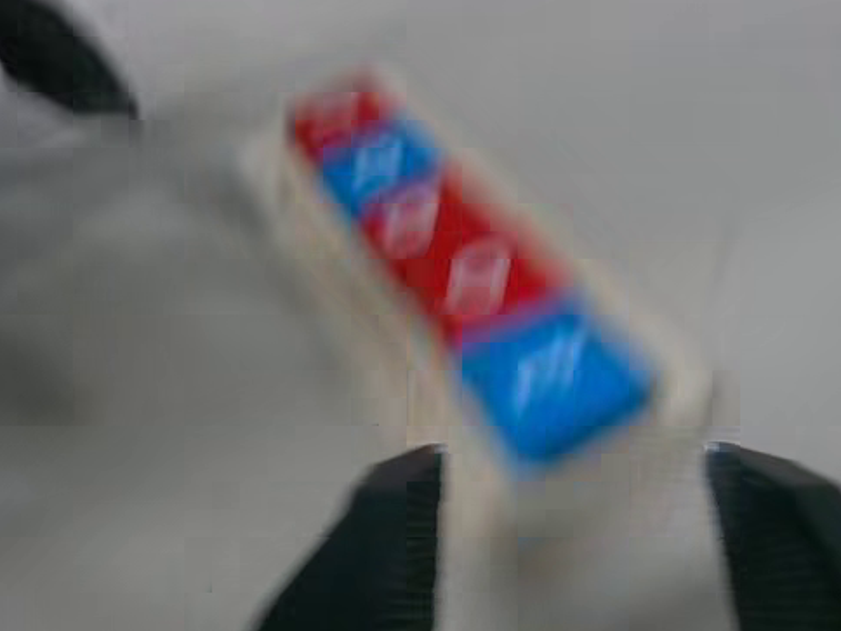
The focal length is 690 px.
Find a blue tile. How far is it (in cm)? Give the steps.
Location: (549, 379)
Endpoints: (489, 416), (616, 342)
Size in the image = √((616 − 489)² + (416 − 342)²) = 147 px
Physical size ≈ 3.1 cm
Depth = focal length × physical size / size in the image = 690 × 3.1 / 147 = 14.6 cm
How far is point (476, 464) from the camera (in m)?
0.138
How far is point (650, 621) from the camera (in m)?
0.114
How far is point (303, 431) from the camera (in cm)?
15.5
